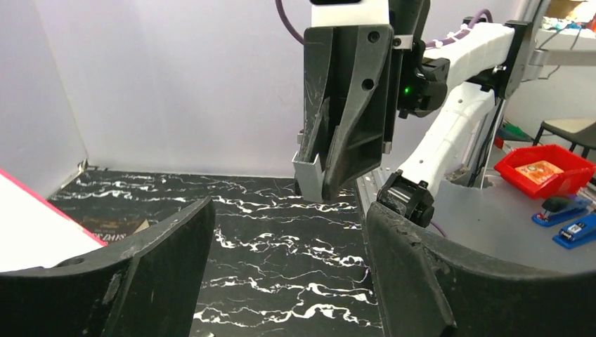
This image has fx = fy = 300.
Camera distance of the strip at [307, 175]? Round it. 7 inches
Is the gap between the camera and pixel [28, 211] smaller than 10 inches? no
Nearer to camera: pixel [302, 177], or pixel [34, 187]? pixel [302, 177]
